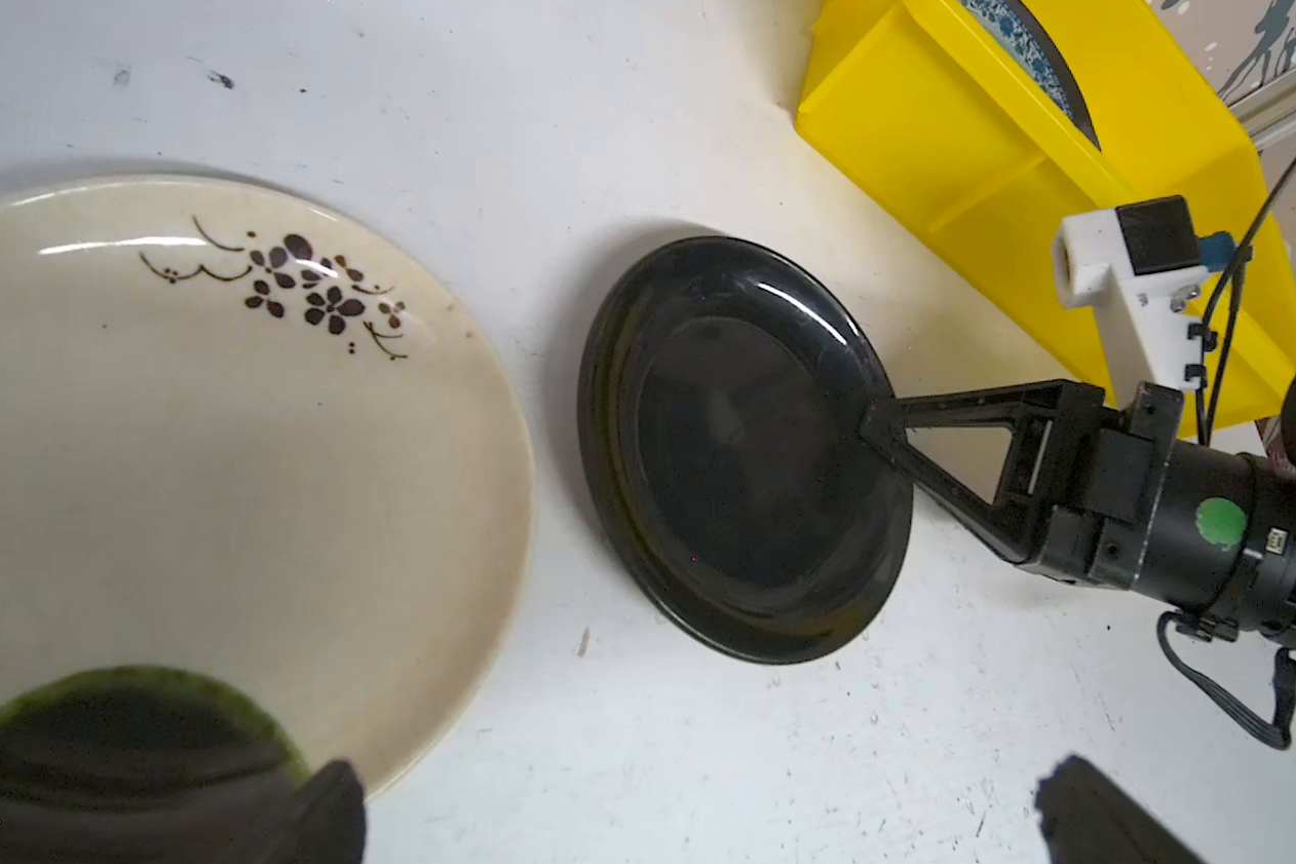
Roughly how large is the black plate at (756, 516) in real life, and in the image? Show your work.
Real size: about 15.1 cm
Opposite edges: (702, 237), (781, 662)
Apparent size = sqrt((781 - 702)^2 + (662 - 237)^2) = 432 px
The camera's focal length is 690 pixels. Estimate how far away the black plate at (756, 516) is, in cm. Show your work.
Distance = focal length * real size / apparent size = 690 * 15.1 / 432 = 24.1 cm
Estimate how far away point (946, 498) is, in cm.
27.4
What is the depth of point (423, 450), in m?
0.205
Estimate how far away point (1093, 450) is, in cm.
23.7
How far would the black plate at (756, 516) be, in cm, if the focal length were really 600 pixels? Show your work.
Distance = focal length * real size / apparent size = 600 * 15.1 / 432 = 21.0 cm
